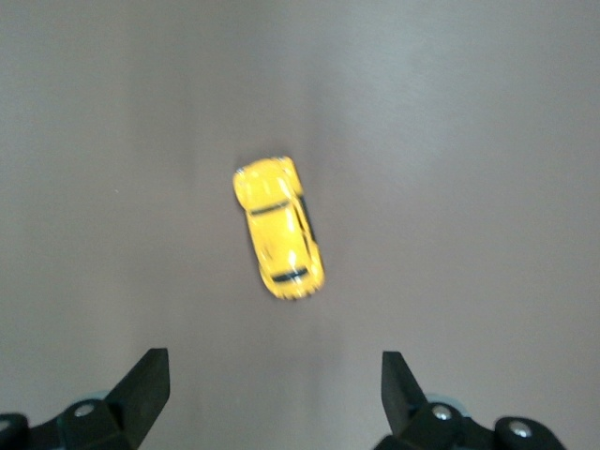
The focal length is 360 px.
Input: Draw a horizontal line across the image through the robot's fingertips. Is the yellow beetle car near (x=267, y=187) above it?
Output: yes
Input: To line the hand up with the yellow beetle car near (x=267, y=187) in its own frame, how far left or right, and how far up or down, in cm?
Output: left 1.2 centimetres, up 7.6 centimetres
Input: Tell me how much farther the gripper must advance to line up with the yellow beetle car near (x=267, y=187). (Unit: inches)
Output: 3.8 inches
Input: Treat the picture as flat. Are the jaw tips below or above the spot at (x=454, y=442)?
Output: above
